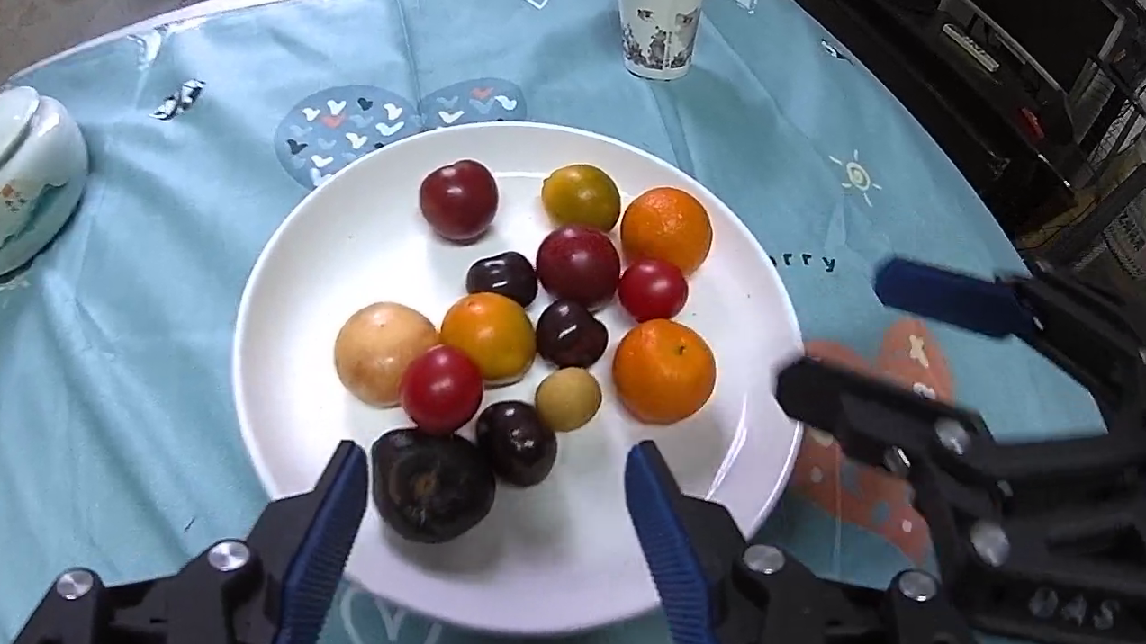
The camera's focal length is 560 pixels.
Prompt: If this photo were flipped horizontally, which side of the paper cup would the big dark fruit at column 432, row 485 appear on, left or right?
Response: right

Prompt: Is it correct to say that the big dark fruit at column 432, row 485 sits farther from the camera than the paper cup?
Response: no

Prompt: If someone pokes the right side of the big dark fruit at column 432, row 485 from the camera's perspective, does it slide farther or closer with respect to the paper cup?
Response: farther

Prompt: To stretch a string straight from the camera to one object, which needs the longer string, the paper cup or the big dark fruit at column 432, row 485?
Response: the paper cup

